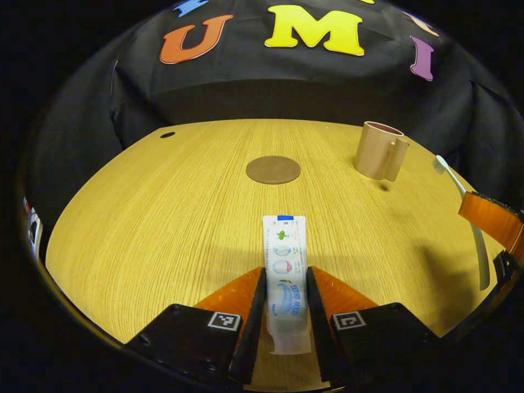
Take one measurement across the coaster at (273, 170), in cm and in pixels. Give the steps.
Real span: about 9.4 cm
Edges: (245, 170), (300, 170)
Span in pixels = 300 - 245 = 55 px
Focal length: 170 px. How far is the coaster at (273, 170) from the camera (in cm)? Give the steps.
Depth = focal length * real span / span in pixels = 170 * 9.4 / 55 = 29.1 cm
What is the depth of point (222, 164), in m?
0.305
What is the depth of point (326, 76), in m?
0.422
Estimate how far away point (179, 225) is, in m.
0.189
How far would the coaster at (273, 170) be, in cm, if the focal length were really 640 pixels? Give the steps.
Depth = focal length * real span / span in pixels = 640 * 9.4 / 55 = 109.4 cm
